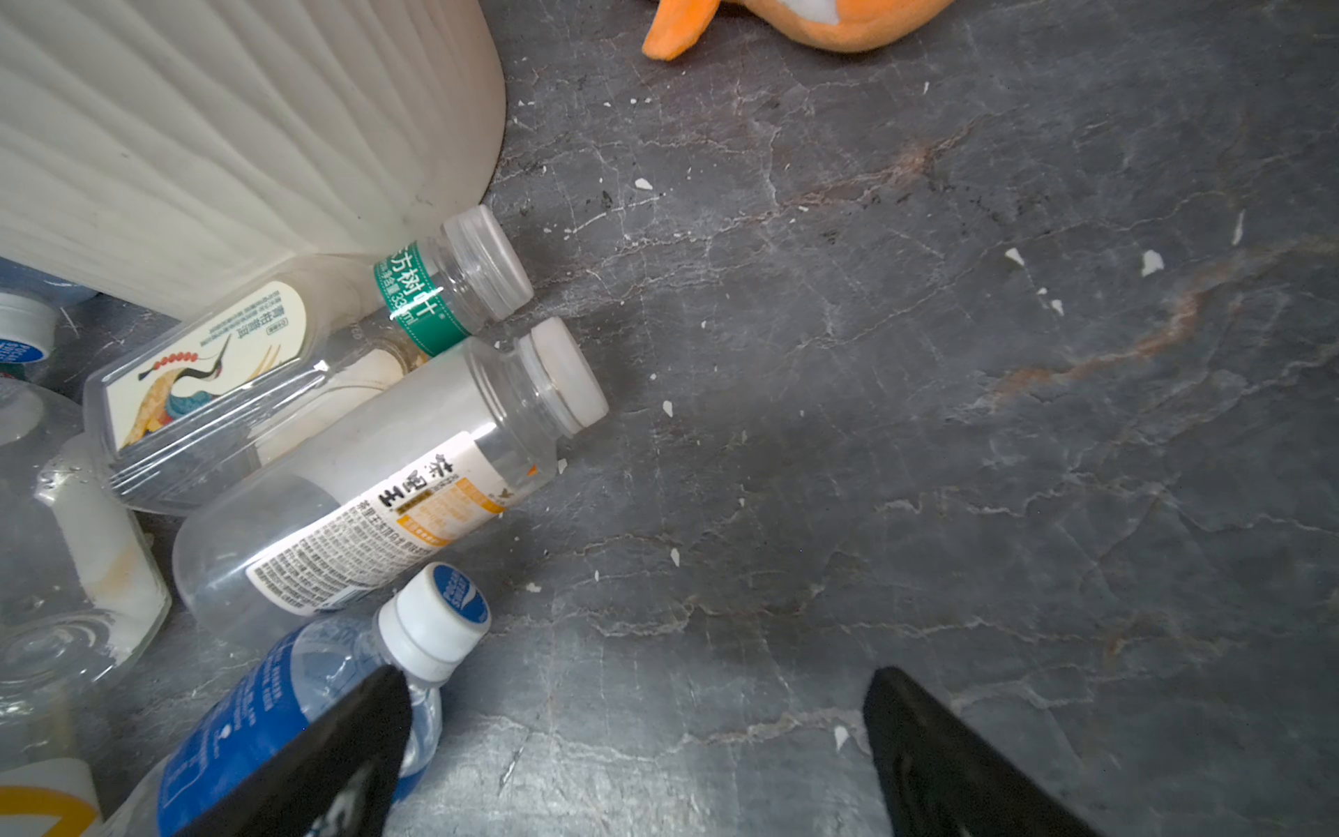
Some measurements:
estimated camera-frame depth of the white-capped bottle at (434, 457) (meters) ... 0.149
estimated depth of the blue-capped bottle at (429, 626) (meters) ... 0.147
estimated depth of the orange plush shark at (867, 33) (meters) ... 0.182
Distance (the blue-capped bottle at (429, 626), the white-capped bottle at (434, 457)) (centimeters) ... 4.9
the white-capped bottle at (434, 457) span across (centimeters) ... 5.3
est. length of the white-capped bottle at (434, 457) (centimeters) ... 14.8
